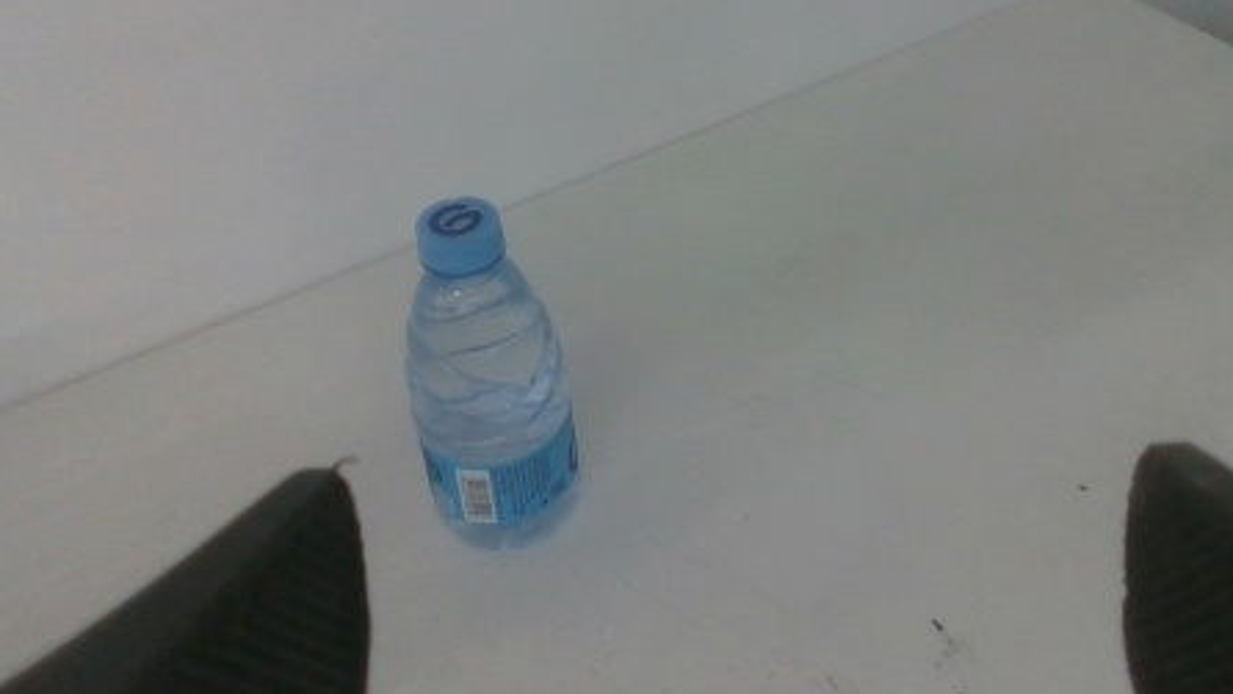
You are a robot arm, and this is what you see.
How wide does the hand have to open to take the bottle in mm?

It's about 60 millimetres across.

